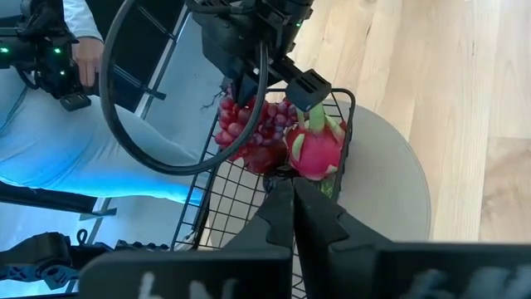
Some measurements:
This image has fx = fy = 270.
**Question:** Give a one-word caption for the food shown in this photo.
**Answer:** Fruit

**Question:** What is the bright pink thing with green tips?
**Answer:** It is a dragon fruit.

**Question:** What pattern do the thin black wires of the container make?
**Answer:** An open square grid

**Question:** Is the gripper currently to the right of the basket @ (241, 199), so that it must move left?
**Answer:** Yes

